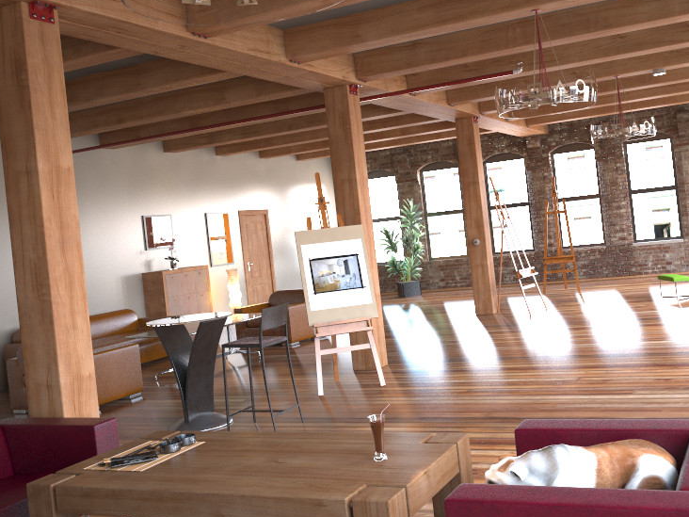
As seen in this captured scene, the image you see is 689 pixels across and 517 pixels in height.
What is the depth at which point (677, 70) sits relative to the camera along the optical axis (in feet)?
37.6

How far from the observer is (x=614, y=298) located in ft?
43.8

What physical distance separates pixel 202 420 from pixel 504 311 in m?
7.22

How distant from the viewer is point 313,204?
18.1 metres

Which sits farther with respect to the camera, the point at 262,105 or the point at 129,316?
the point at 129,316

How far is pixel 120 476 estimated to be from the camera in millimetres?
3683

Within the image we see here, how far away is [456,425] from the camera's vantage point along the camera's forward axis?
244 inches

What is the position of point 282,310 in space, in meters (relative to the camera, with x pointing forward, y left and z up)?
(6.74, 0.49, -0.41)

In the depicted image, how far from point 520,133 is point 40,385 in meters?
12.8

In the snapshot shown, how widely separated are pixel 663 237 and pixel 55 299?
549 inches

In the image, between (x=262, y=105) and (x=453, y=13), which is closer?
(x=453, y=13)

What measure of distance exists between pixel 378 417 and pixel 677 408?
335cm

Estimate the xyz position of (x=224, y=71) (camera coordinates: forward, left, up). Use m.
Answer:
(7.83, 1.13, 1.77)

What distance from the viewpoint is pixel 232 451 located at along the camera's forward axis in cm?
389

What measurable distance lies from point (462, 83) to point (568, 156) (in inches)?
340

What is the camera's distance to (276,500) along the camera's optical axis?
3.15m

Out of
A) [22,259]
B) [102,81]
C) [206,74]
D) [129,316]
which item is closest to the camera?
[22,259]

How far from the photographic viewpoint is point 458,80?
918 centimetres

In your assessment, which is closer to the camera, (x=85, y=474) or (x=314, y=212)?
(x=85, y=474)

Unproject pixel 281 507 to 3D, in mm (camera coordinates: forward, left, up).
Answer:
(3144, 232, -923)

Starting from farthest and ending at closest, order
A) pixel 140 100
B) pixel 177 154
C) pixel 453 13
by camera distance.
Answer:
pixel 177 154 → pixel 140 100 → pixel 453 13

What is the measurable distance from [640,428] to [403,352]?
6.70 metres

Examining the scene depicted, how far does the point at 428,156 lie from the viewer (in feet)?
59.9
